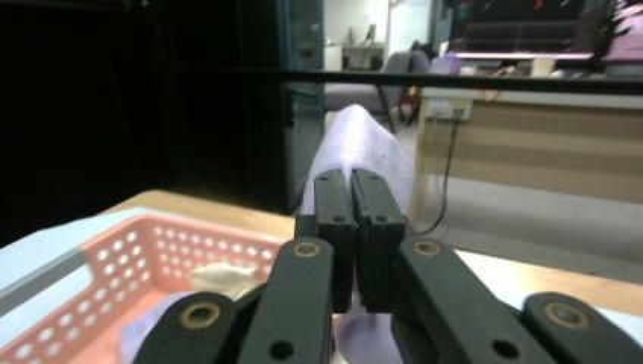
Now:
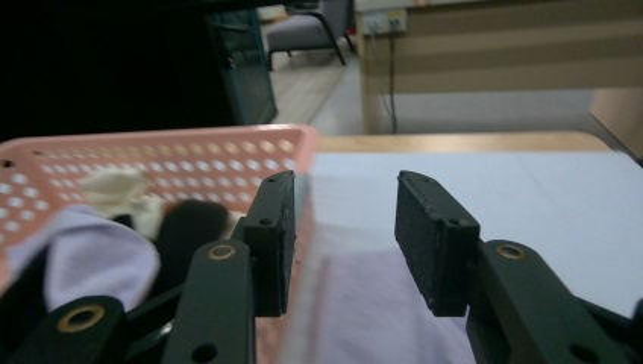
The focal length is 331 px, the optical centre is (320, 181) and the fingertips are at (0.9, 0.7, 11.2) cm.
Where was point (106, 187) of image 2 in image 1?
[217, 277]
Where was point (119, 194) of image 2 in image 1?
[225, 285]
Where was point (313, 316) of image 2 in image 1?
out of view
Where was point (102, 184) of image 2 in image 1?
[213, 274]
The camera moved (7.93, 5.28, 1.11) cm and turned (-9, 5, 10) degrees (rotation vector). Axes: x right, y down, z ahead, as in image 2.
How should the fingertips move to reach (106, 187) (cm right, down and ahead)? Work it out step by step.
Match in image 1: (217, 277)
Lens distortion: small
Without the rotation = (217, 277) rotated by (9, -5, -10) degrees = (203, 243)
Disparity in x = 203 - 106 = 97 px
Pixels from centre = 203 - 320 = -117 px
Depth = (focal length × move right - pixels from centre × move ahead) / disparity = (331 × 7.93 - (-117) × 1.11) / 97 = (2624.83 - (-129.87)) / 97 = 2754.7 / 97 = 28.4 cm
Right of the camera = (x - centre x) × depth / focal length = (106 - 320) × 28.4 / 331 = -18.4 cm
Down from the camera = (y - centre y) × depth / focal length = (187 - 181) × 28.4 / 331 = 0.5 cm
From the fingertips = (right, down, depth) - fingertips = (-18.4, 0.5, 28.4) - (0.9, 0.7, 11.2) = (-19.3, -0.2, 17.2) cm
Between the fingers? no
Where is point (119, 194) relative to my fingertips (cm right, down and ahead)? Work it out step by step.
Match in image 1: (225, 285)
Lens distortion: small
Without the rotation = (225, 285) rotated by (9, -5, -10) degrees = (212, 249)
Disparity in x = 212 - 119 = 93 px
Pixels from centre = 212 - 320 = -108 px
Depth = (focal length × move right - pixels from centre × move ahead) / disparity = (331 × 7.93 - (-108) × 1.11) / 93 = (2624.83 - (-119.88)) / 93 = 2744.71 / 93 = 29.5 cm
Right of the camera ≈ -18.2 cm
Down from the camera ≈ 1.2 cm
From the fingertips = (right, down, depth) - fingertips = (-18.2, 1.2, 29.5) - (0.9, 0.7, 11.2) = (-19.1, 0.5, 18.3) cm
Between the fingers? no
